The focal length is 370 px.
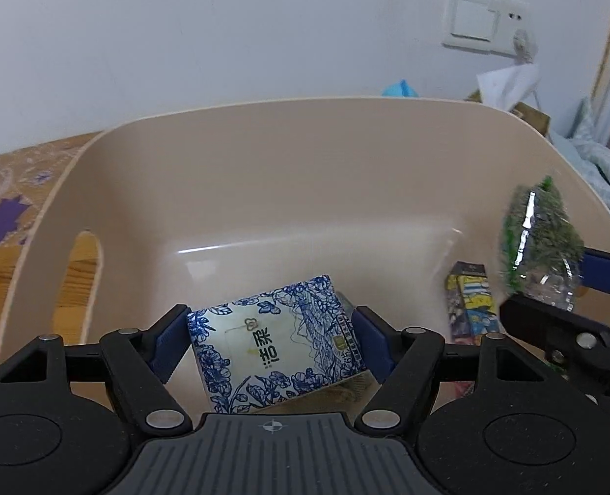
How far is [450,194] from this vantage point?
0.28 meters

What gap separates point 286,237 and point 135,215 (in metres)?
0.12

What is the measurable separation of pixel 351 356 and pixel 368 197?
0.528ft

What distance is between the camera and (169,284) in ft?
0.85

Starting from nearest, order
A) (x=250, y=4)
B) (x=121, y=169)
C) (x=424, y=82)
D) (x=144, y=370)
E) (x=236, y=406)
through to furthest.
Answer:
(x=144, y=370) < (x=236, y=406) < (x=121, y=169) < (x=250, y=4) < (x=424, y=82)

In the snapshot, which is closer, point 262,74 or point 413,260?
point 413,260

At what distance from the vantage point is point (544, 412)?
0.06 m

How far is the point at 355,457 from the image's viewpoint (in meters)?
0.05

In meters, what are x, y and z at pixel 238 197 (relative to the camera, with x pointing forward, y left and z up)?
(0.255, 0.047, 0.035)

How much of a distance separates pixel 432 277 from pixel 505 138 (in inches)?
4.64

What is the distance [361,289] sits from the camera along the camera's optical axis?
0.852ft

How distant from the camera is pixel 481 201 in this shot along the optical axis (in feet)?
0.88

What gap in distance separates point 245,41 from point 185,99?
10.5 cm

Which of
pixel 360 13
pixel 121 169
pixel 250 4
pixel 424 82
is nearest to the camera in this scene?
pixel 121 169

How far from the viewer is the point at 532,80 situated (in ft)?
0.98

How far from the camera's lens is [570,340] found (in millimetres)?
95

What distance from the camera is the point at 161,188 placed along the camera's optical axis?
236 mm

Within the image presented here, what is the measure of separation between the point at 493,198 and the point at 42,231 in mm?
298

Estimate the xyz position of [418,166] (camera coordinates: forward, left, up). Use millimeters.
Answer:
(256, -84, 59)

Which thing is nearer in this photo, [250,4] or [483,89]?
[483,89]

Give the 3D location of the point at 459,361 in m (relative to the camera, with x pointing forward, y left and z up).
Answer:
(0.091, -0.043, -0.031)

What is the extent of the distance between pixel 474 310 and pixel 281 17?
1.191 feet

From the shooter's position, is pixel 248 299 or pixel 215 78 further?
pixel 215 78
